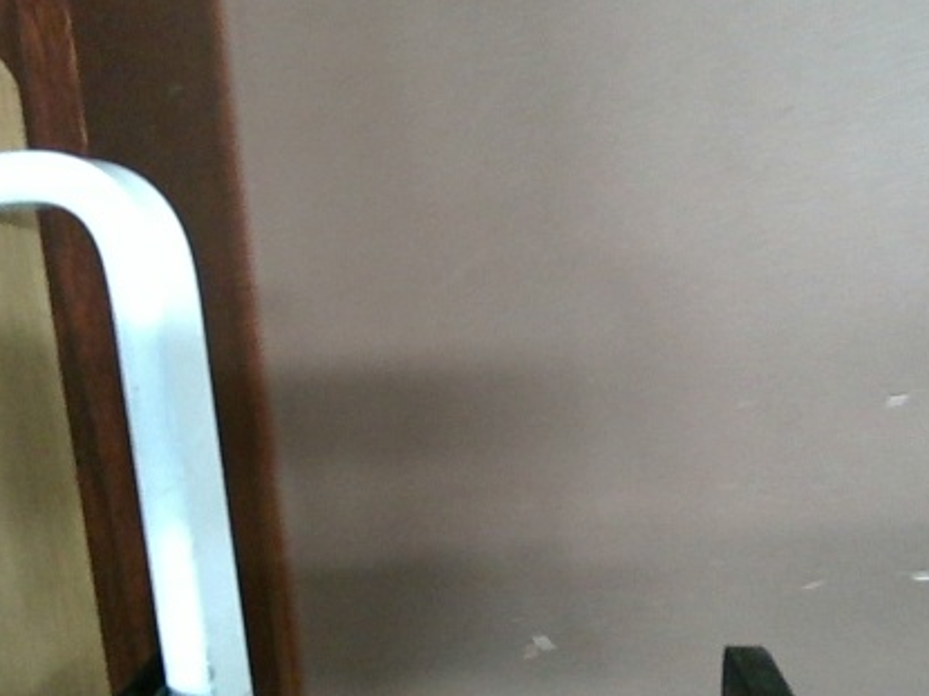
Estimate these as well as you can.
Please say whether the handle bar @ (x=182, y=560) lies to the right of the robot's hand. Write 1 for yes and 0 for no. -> 0
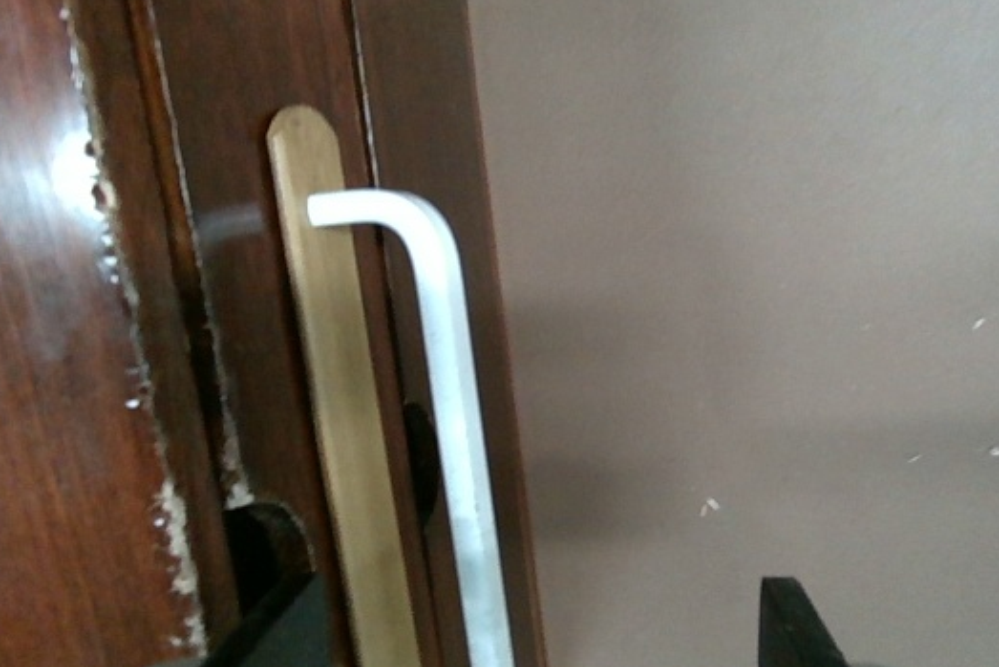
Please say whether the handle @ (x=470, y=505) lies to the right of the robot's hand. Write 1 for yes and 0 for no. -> 0
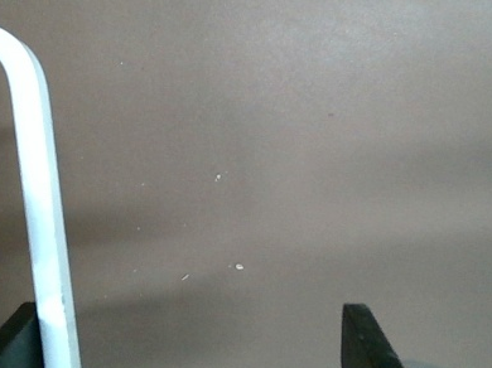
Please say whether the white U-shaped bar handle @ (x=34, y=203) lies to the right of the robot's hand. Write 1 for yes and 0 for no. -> 0
